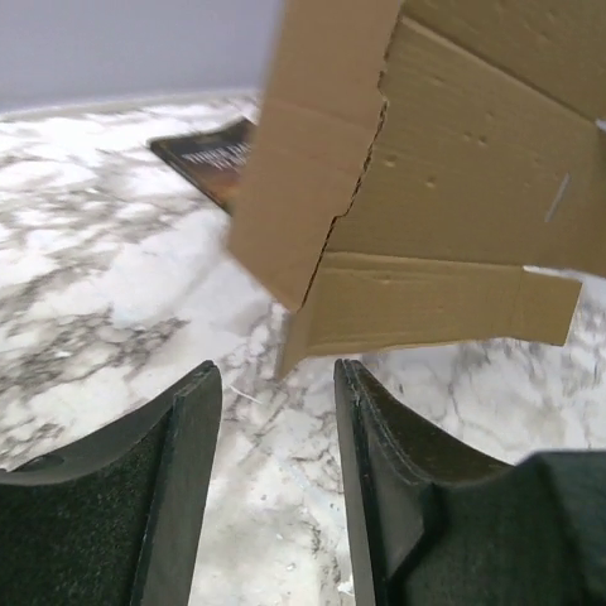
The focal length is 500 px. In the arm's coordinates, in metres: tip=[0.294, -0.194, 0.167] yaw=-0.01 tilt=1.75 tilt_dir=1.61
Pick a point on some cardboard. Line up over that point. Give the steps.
Cardboard: pixel (432, 158)
Spot straight below the gripper: (200, 583)
Error right in the picture ≈ 0.056 m
Error up in the picture ≈ 0.103 m
Picture right, in the arm's axes = (cos(yaw), sin(yaw)) = (cos(-0.01), sin(-0.01)) = (1.000, -0.010)
Picture up, in the arm's axes = (-sin(yaw), cos(yaw)) = (0.010, 1.000)
Move = error right * picture right + error up * picture up = 0.056 * (1.000, -0.010) + 0.103 * (0.010, 1.000) = (0.057, 0.102) m
Target = tip + move = (0.294, -0.194) + (0.057, 0.102) = (0.351, -0.092) m
Length of the move = sqrt(0.057^2 + 0.102^2) = 0.117 m
Lined up to begin with (within 0.02 m)? 0.117 >= 0.02, so no
